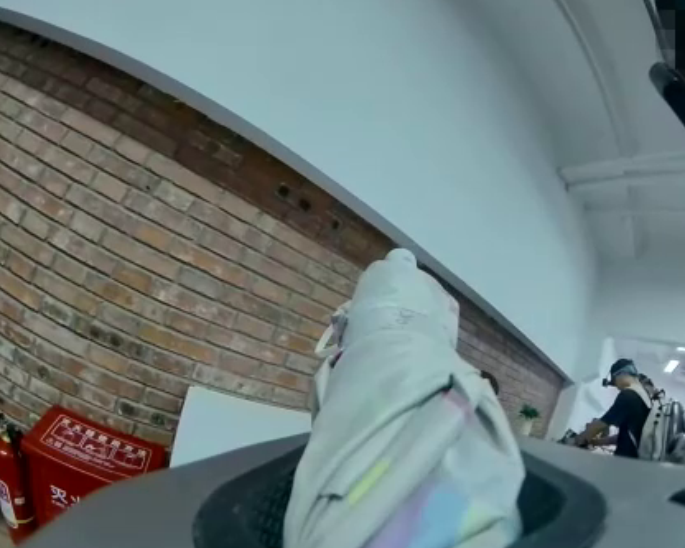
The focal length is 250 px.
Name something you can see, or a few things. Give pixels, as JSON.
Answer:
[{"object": "umbrella", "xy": [404, 448]}]

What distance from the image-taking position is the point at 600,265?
2.166 m

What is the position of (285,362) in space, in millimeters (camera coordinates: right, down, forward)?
(-188, 278, 774)

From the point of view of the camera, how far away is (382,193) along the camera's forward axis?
774 mm

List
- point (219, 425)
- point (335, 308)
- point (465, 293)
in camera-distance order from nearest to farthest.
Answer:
point (219, 425) → point (335, 308) → point (465, 293)

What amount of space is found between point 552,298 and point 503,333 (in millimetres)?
552

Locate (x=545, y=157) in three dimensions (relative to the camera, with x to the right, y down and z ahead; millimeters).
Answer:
(1389, -909, 1356)

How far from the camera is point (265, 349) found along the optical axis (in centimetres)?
75.2

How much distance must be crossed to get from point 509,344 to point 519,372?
1.128 feet

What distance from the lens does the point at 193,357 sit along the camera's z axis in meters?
0.665

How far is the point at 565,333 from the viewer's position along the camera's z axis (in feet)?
5.101

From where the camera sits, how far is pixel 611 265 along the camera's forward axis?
6.696 feet

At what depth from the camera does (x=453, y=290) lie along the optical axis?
1.095 metres

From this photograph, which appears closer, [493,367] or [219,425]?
[219,425]

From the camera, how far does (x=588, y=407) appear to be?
204.7 centimetres

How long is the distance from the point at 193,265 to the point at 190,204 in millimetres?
169

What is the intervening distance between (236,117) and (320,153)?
0.241m

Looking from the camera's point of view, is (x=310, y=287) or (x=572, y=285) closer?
(x=310, y=287)
